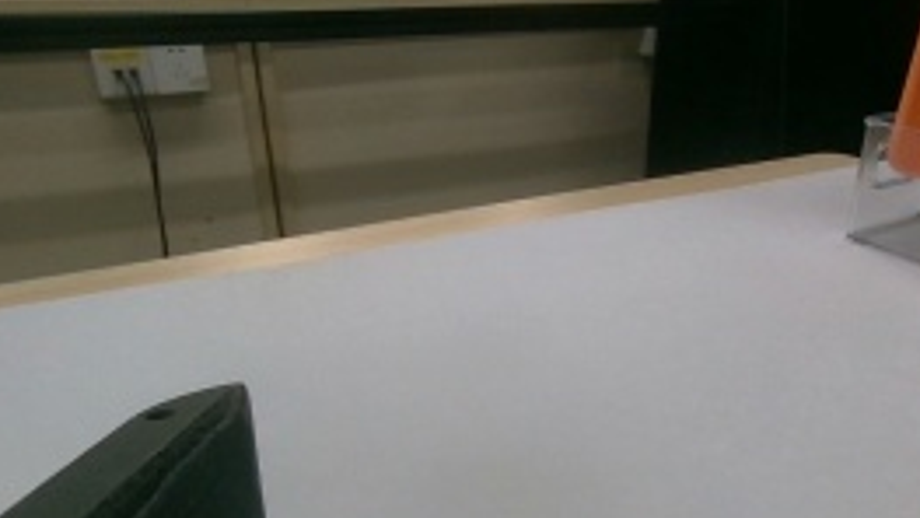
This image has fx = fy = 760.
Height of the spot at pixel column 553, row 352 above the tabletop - 0 centimetres.
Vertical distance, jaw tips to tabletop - 10 centimetres.
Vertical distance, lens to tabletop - 16 centimetres.
